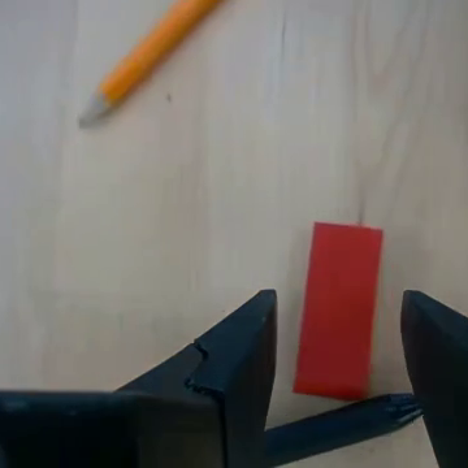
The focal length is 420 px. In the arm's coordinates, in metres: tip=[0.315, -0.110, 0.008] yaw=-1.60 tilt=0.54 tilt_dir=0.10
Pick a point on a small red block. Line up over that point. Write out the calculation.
Small red block: at (336, 308)
Going straight down, the gripper lands at: (329, 311)
Error right in the image ≈ 0.002 m
Error up in the image ≈ 0.001 m
Image right, in the arm's axes = (cos(yaw), sin(yaw)) = (cos(-1.60), sin(-1.60)) = (-0.029, -1.000)
Image up, in the arm's axes = (-sin(yaw), cos(yaw)) = (1.000, -0.029)
Move = error right * image right + error up * image up = 0.002 * (-0.029, -1.000) + 0.001 * (1.000, -0.029) = (0.001, -0.002) m
Target = tip + move = (0.315, -0.110) + (0.001, -0.002) = (0.316, -0.112) m
Length of the move = sqrt(0.001^2 + (-0.002)^2) = 0.002 m
Lined up already (within 0.02 m)? 0.002 < 0.02, so yes
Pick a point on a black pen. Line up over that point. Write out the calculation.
Black pen: at (341, 425)
Going straight down, the gripper lands at: (329, 311)
Error right in the image ≈ 0.003 m
Error up in the image ≈ -0.032 m
Image right, in the arm's axes = (cos(yaw), sin(yaw)) = (cos(-1.60), sin(-1.60)) = (-0.029, -1.000)
Image up, in the arm's axes = (-sin(yaw), cos(yaw)) = (1.000, -0.029)
Move = error right * image right + error up * image up = 0.003 * (-0.029, -1.000) + (-0.032) * (1.000, -0.029) = (-0.032, -0.002) m
Target = tip + move = (0.315, -0.110) + (-0.032, -0.002) = (0.283, -0.112) m
Length of the move = sqrt((-0.032)^2 + (-0.002)^2) = 0.032 m
Lined up already (within 0.02 m)? 0.032 >= 0.02, so no
